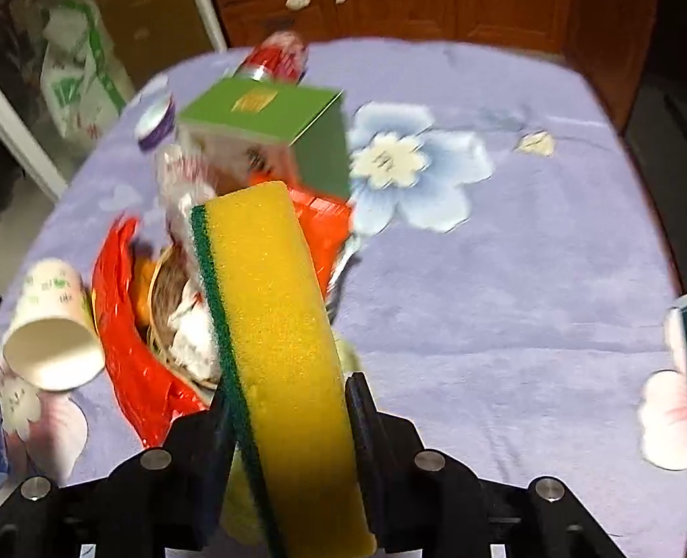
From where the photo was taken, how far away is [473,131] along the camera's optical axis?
0.345 metres

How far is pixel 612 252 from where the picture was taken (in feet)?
0.860

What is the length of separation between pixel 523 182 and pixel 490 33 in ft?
3.986

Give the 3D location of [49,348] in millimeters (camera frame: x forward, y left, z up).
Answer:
(243, 219, -53)

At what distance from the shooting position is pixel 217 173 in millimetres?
262

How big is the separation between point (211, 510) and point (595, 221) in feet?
1.064

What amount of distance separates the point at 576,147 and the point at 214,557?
1.416ft

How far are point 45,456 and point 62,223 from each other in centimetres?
24.5

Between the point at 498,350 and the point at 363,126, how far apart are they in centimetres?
23.4

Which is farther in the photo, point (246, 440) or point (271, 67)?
point (271, 67)

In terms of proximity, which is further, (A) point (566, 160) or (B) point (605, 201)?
(A) point (566, 160)

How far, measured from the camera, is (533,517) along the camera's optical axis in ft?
0.209

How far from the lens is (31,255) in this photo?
12.99 inches

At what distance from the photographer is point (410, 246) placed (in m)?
0.284

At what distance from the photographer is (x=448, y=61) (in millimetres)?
419

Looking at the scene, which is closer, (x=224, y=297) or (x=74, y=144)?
(x=224, y=297)

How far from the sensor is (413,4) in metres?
1.121

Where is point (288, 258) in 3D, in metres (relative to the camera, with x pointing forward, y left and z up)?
(0.126, 0.017, 0.006)

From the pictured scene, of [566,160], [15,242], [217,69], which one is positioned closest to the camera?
[566,160]

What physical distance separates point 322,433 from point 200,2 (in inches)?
58.98

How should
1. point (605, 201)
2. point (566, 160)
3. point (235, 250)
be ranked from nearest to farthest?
point (235, 250) < point (605, 201) < point (566, 160)

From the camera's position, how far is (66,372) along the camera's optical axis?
25.0 centimetres

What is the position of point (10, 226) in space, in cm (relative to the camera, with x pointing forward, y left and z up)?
(115.1, 125.4, 21.1)
